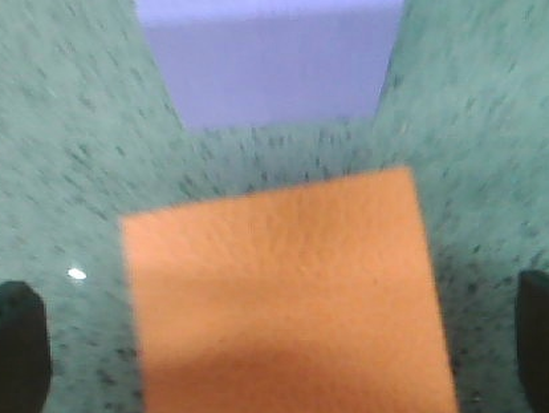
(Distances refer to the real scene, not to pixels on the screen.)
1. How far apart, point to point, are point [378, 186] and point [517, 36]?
Around 10.5 cm
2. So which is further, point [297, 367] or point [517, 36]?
Point [517, 36]
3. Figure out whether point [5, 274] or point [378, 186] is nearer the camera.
Point [378, 186]
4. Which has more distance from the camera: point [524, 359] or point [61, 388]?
Point [61, 388]
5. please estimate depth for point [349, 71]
Around 17.0 cm
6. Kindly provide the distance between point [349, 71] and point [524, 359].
Around 9.4 cm
